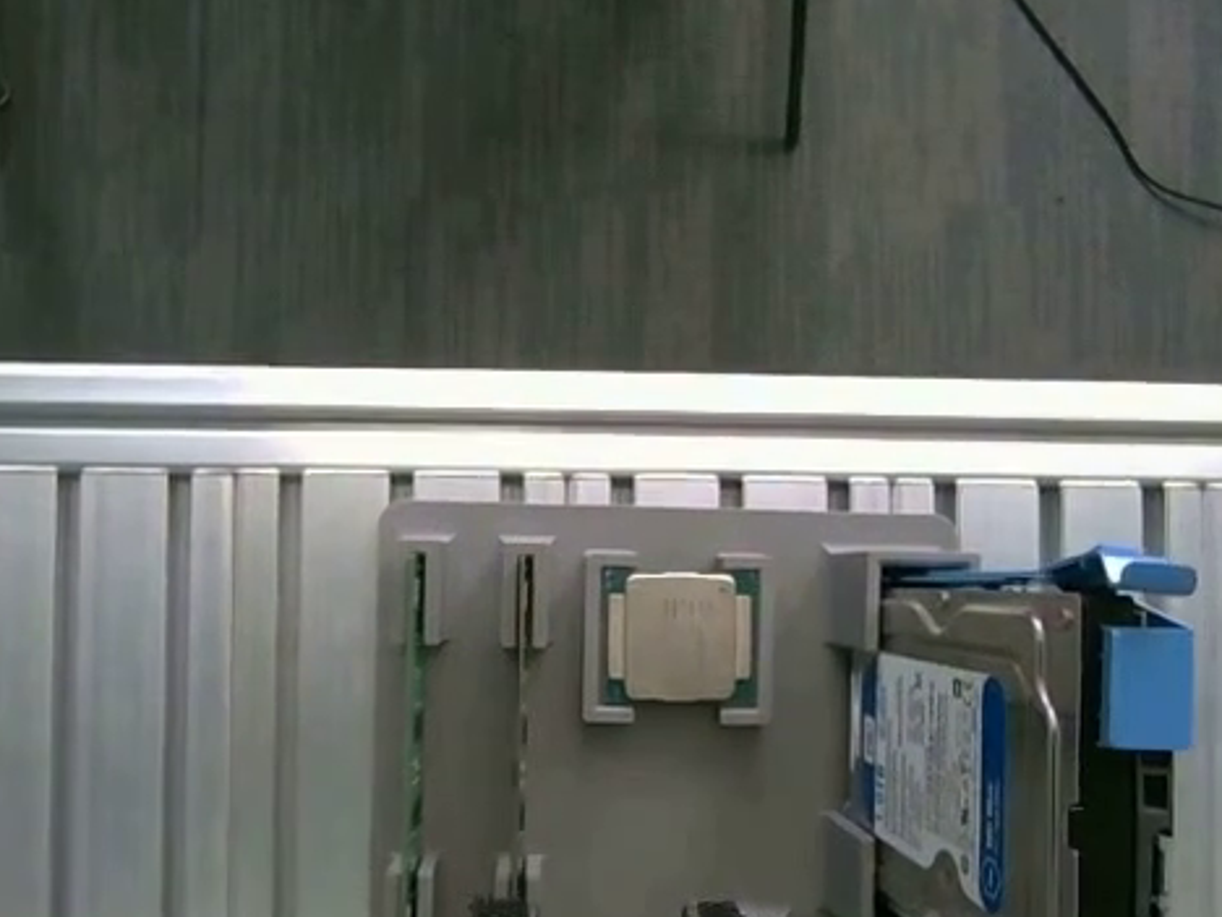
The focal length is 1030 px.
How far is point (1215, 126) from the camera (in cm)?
128.3
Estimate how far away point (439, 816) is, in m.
0.359
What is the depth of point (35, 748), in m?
0.364
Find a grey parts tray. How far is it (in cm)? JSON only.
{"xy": [617, 717], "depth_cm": 35.3}
